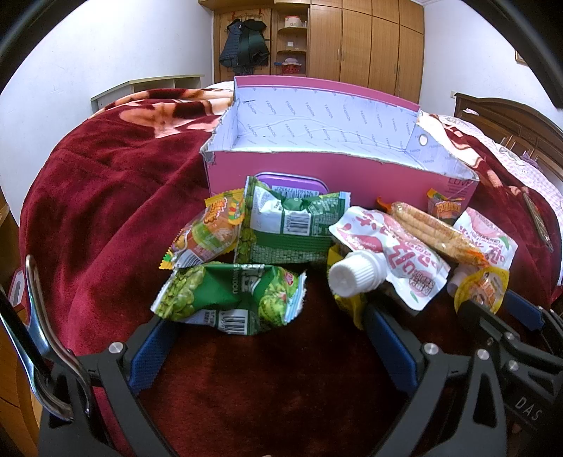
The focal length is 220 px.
- The spot at pixel <225, 280> and the spot at pixel <436, 169>: which is further from the camera?
= spot at pixel <436, 169>
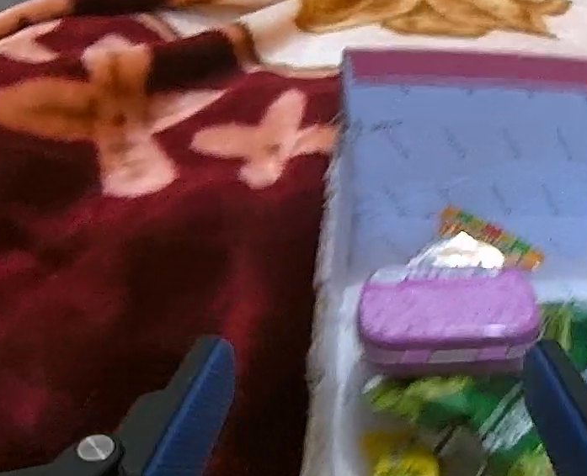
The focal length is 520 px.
- The spot at pixel <280, 399> and the spot at pixel <129, 76>: which is further from the camera?
= spot at pixel <129, 76>
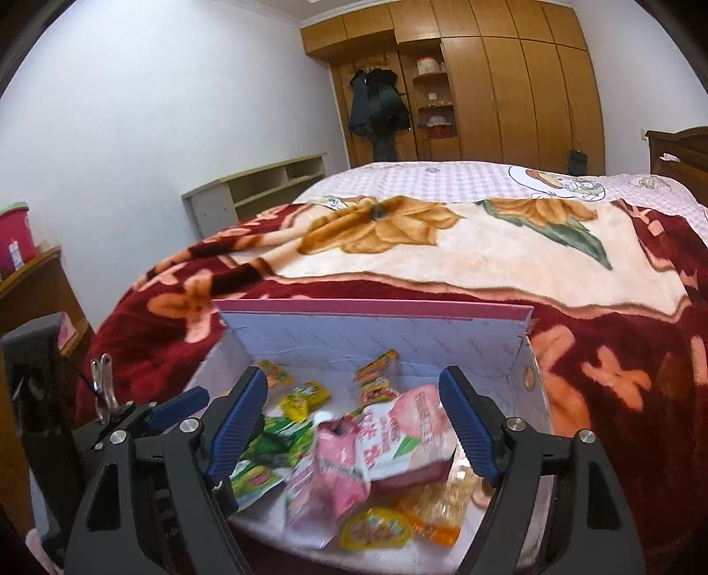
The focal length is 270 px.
- The spot at pixel <378, 172> and the spot at pixel <380, 109>: which is further from the camera?
= spot at pixel <380, 109>
